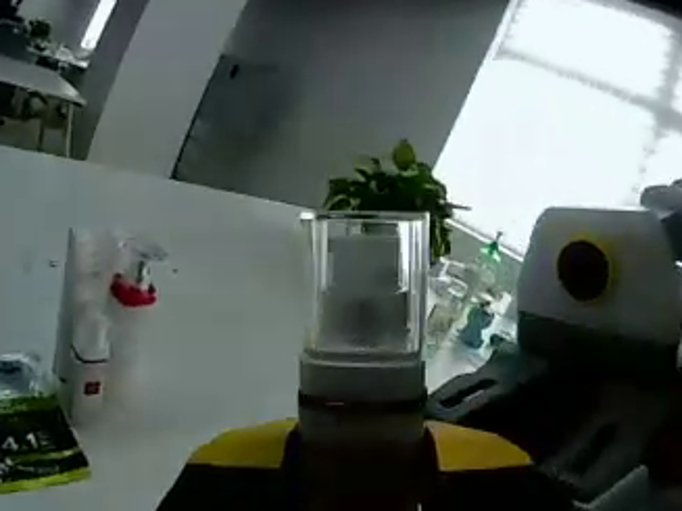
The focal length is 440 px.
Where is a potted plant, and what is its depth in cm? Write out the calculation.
Location: (403, 184)
Opposite edges: (354, 169), (452, 216)
Span in pixels = sqrt((452 - 354)^2 + (216 - 169)^2) = 109 px
Physical span: about 30.5 cm
Distance from the camera = focal length * physical span / span in pixels = 440 * 30.5 / 109 = 123.1 cm
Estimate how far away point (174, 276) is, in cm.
68.6
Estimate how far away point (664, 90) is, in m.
2.082
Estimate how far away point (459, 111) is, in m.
2.700
